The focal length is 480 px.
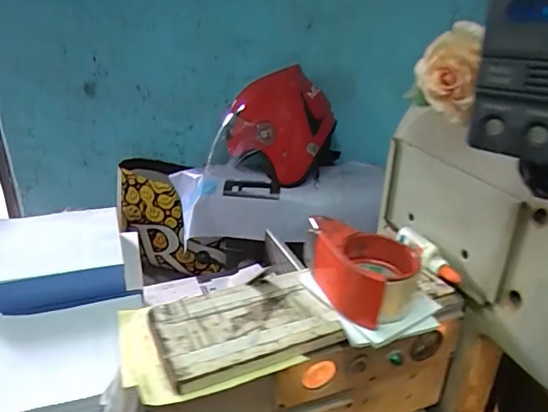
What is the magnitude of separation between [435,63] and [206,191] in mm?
765

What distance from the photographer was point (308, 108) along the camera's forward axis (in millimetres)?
1097

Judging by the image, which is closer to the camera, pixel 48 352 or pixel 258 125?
pixel 48 352

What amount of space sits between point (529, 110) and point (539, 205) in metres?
0.108

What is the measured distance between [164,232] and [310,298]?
0.956 meters

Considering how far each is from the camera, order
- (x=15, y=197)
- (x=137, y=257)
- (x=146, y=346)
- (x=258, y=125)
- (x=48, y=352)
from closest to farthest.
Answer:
(x=146, y=346) < (x=48, y=352) < (x=137, y=257) < (x=258, y=125) < (x=15, y=197)

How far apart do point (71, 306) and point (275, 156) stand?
0.569 metres

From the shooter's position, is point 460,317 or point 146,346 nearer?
point 146,346

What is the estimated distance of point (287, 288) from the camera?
1.740ft

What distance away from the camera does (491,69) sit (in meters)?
0.399

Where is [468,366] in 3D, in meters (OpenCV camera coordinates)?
(0.238, 0.196, 0.591)

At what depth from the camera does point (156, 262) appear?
1.480m

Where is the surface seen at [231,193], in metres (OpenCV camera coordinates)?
(-0.101, -0.029, 1.152)

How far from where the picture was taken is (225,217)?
1165 millimetres

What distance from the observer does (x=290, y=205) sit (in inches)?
44.85

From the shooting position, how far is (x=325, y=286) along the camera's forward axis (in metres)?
0.541

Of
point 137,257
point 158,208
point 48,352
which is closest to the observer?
point 48,352

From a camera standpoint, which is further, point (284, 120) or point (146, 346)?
point (284, 120)

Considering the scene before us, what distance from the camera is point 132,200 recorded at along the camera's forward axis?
140.6 cm

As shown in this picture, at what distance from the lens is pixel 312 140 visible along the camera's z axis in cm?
111.1

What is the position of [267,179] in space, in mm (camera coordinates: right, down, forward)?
(-17, -63, 1150)

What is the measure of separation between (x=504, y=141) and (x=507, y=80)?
2.03 inches

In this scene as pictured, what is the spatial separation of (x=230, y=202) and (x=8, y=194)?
1.096m
